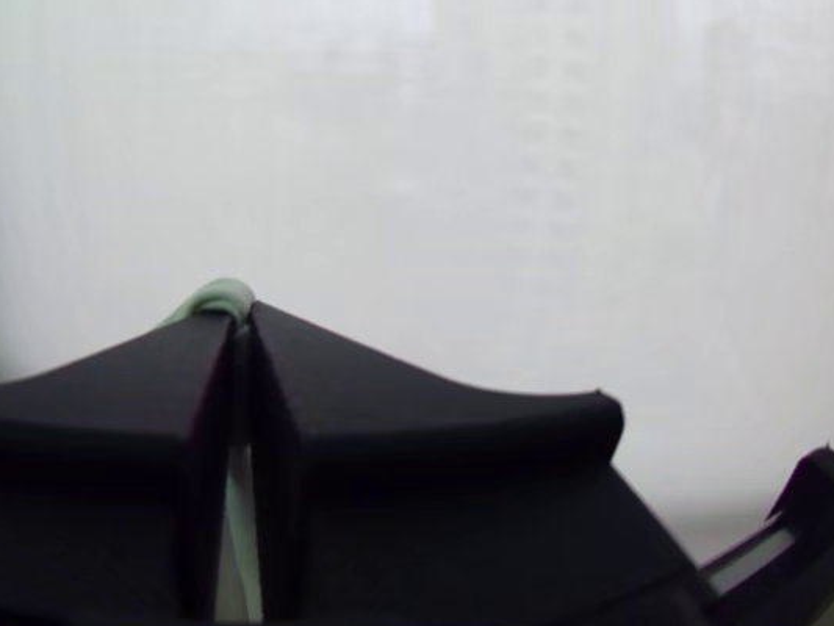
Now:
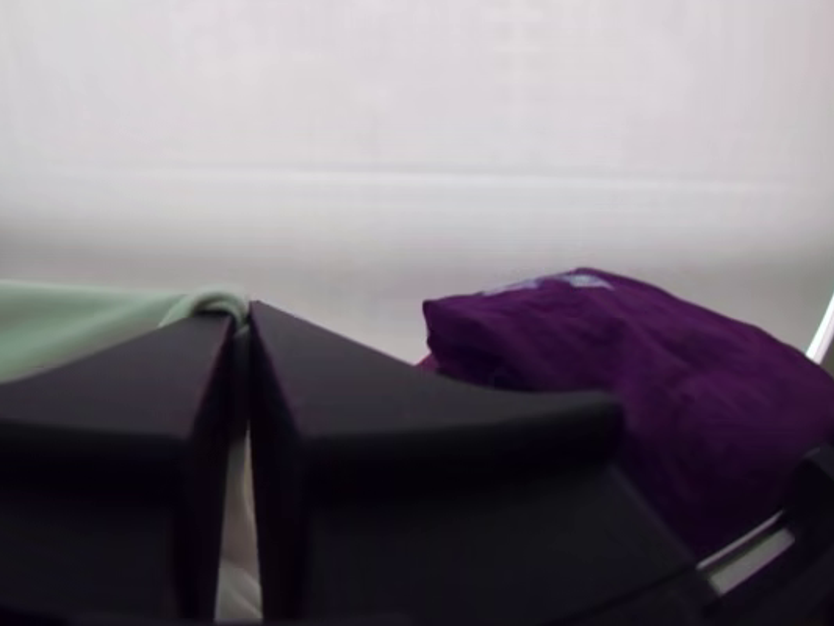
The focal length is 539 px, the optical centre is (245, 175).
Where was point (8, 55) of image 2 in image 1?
[71, 234]
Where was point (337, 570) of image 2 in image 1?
on the gripper
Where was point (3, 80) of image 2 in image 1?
[62, 257]
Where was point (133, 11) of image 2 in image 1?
[230, 235]
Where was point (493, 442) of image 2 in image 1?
on the gripper
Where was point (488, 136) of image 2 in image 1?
hidden
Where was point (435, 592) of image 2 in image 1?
on the gripper
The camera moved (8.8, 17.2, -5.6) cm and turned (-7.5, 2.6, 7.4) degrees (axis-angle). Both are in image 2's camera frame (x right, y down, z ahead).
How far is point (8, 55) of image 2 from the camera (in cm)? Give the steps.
In image 1: (71, 234)
Lens distortion: too large to triangulate
Depth by eye ≈ 63.3 cm
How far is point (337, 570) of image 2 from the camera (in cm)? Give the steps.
In image 1: it moves with the camera, so can't triangulate
Depth by eye ≈ 3.1 cm
